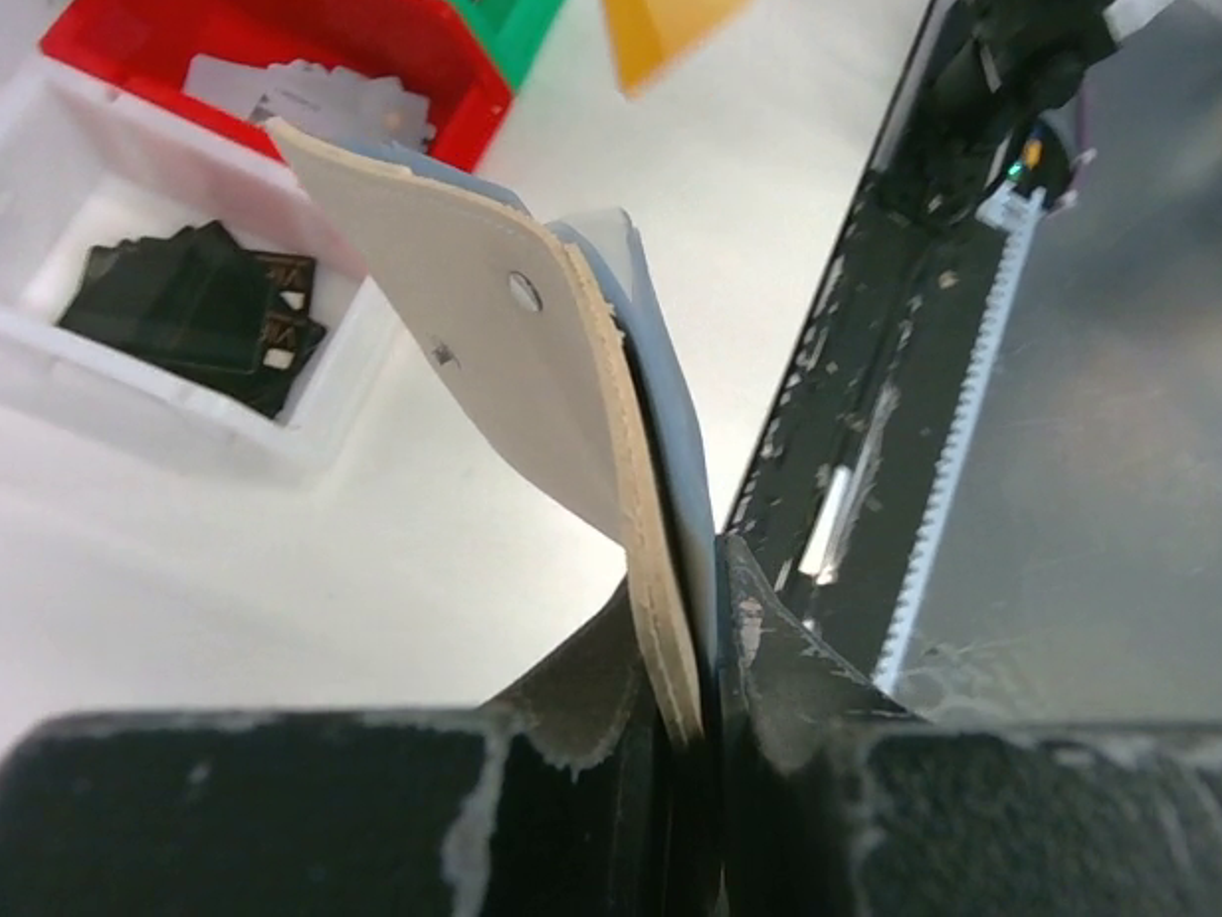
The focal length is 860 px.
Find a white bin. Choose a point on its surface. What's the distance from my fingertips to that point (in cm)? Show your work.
Where the fingertips would meet: pixel (696, 551), depth ≈ 14.9 cm
White bin: pixel (84, 173), depth ≈ 42.2 cm
Ahead = object depth − fingertip depth = 42.2 − 14.9 = 27.3 cm
Right of the fingertips ≈ -30.8 cm
Down from the fingertips ≈ -15.3 cm
Straight-line distance = √(ahead² + right² + down²) = √(27.3² + (-30.8)² + (-15.3)²) = 43.9 cm
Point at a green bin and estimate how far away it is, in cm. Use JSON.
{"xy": [509, 14], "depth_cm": 47.7}
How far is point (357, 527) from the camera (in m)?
0.44
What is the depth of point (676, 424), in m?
0.11
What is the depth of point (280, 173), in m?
0.39
